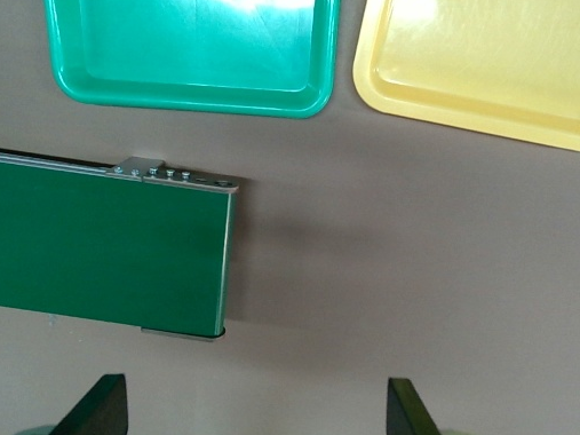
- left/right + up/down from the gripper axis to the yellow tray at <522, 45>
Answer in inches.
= right: 8.6, then up: 7.6
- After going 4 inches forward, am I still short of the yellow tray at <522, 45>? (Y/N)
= Y.
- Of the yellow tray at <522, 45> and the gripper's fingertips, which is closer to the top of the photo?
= The yellow tray at <522, 45>.
